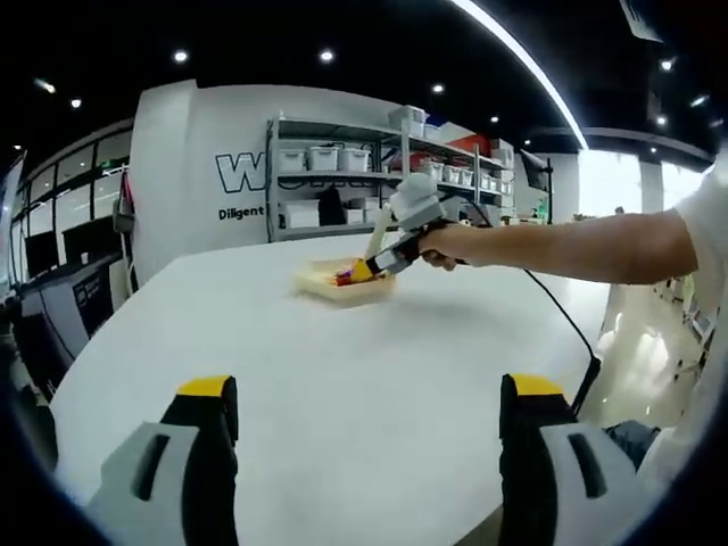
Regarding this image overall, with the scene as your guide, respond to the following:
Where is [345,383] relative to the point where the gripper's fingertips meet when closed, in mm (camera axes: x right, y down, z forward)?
(-20, 56, 90)

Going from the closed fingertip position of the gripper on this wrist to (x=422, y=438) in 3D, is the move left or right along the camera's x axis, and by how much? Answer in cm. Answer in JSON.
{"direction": "right", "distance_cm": 4.4}

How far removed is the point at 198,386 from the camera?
77mm

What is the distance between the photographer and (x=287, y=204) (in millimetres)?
2258

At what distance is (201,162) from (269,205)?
99.5 cm

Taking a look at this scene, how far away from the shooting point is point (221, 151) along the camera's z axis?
2.067m

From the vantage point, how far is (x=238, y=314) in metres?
0.353

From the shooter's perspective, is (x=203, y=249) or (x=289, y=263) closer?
(x=289, y=263)

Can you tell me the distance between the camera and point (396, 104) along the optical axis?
302.1 centimetres

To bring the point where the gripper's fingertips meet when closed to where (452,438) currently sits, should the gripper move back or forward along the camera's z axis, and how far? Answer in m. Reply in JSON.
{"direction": "forward", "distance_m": 0.020}

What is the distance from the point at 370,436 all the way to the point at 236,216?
2.770 meters

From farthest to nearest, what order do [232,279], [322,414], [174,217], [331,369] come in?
[174,217]
[232,279]
[331,369]
[322,414]

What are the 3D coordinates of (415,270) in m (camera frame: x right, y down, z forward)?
(0.119, -0.007, 0.598)

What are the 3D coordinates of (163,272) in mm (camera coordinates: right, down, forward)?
(-720, -2, 614)

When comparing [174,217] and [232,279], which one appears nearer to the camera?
[232,279]

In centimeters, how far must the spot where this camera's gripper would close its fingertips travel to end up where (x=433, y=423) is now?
9.7

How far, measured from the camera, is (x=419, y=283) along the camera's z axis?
50.0 cm

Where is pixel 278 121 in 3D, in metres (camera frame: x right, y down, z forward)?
(-0.837, -1.406, 1.787)

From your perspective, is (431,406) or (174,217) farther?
(174,217)

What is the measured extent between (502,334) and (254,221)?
108.28 inches

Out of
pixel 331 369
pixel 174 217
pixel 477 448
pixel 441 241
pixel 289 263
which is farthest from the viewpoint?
pixel 174 217

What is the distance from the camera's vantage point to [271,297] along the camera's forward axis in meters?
0.428

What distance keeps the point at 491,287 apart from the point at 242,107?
10.080ft

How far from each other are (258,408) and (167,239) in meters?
2.548

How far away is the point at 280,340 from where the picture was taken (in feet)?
0.938

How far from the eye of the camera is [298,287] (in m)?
0.445

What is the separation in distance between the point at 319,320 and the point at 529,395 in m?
0.305
